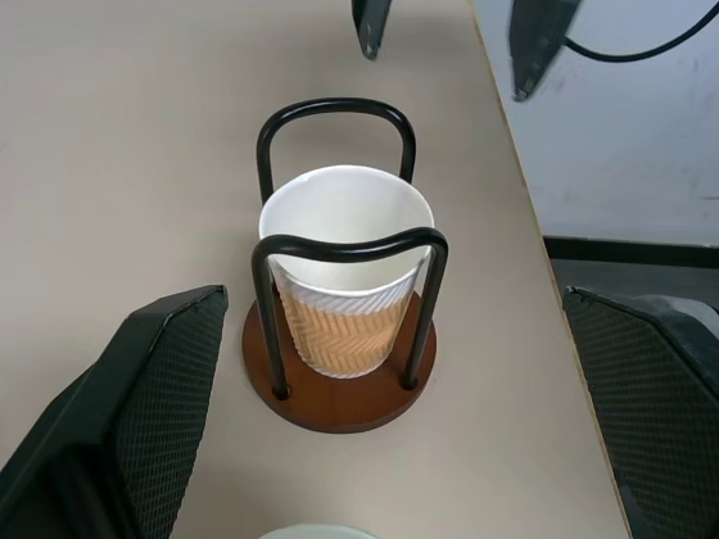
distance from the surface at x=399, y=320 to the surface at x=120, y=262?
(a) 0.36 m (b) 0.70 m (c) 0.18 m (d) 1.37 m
c
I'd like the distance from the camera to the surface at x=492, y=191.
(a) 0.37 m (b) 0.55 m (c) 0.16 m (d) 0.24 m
a
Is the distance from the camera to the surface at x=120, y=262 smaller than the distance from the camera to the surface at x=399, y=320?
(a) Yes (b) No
b
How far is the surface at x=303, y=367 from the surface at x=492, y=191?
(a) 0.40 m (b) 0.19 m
b
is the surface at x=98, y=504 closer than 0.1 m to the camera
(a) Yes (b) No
a
